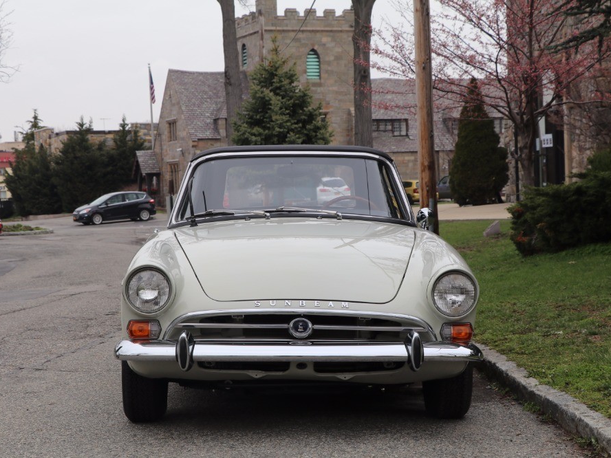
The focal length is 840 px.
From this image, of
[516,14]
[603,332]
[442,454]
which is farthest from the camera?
[516,14]

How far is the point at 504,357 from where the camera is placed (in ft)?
20.1

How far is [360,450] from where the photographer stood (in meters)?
4.28

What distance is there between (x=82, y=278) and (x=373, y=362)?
10.7 metres

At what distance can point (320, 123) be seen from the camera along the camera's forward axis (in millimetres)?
28490

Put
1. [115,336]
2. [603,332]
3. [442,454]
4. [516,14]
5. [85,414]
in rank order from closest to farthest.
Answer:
[442,454], [85,414], [603,332], [115,336], [516,14]

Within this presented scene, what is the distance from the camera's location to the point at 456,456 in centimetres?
419

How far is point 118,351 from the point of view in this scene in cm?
439

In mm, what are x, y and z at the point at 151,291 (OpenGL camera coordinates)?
(-820, -334, -4442)

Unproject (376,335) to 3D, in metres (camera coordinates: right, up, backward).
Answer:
(0.36, -0.55, -4.33)

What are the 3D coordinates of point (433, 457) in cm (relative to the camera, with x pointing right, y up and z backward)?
(64, -114, -417)

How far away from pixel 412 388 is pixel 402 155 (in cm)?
5481

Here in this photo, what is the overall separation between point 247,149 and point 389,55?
48.8ft

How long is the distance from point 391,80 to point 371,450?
205 feet

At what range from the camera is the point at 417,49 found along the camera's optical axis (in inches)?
469

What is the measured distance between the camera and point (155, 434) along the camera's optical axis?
15.1 feet

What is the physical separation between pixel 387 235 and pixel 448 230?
14.6 metres

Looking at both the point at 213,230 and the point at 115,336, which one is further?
the point at 115,336

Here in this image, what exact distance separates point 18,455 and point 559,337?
13.8 feet

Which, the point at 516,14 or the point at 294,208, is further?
the point at 516,14

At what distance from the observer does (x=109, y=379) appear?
620cm

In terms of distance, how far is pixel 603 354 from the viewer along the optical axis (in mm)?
5740

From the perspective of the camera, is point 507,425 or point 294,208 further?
point 294,208
